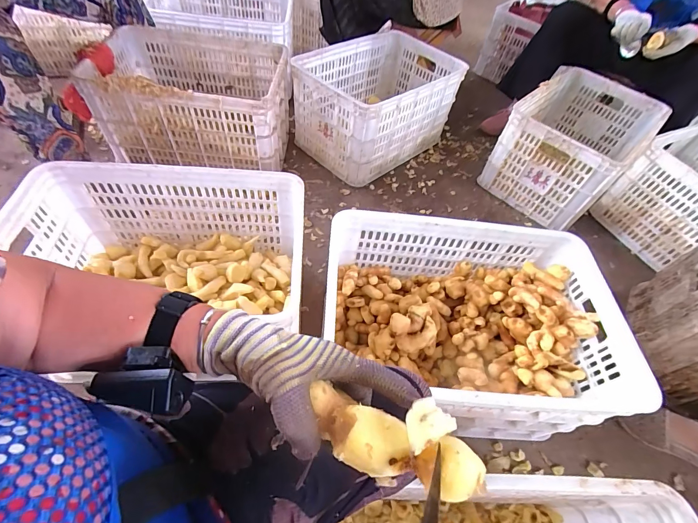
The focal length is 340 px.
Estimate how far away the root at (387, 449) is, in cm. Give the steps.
Endpoints: (317, 423), (483, 463)
Actual size ≈ 12.1 cm
Size in pixels = √((483 - 317)² + (463 - 423)²) = 171 px
Distance = focal length · actual size / size in pixels = 340 · 12.1 / 171 = 24.1 cm
